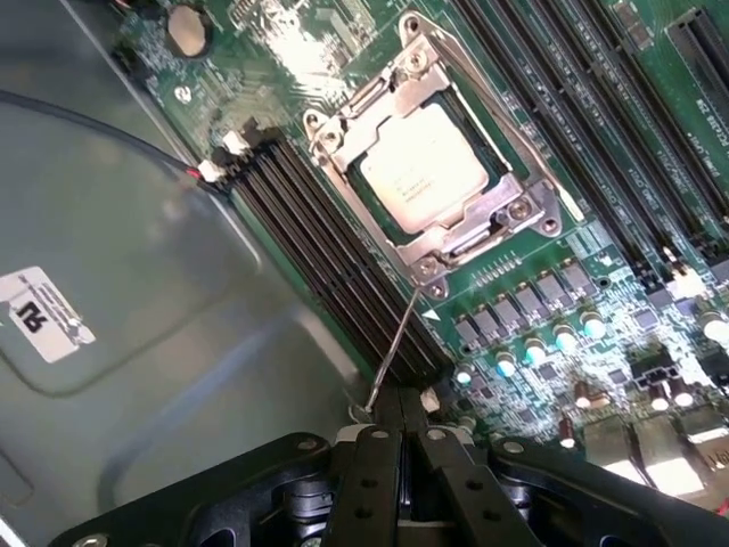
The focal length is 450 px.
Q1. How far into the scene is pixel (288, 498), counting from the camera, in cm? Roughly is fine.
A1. About 10 centimeters.

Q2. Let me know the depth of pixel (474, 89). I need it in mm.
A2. About 169 millimeters.

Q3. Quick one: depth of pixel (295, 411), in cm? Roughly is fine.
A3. About 20 centimeters.

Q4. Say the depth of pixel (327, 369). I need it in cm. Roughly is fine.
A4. About 23 centimeters.

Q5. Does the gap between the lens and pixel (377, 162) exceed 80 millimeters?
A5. Yep.

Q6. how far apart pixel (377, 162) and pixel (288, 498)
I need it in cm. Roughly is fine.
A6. About 13 centimeters.

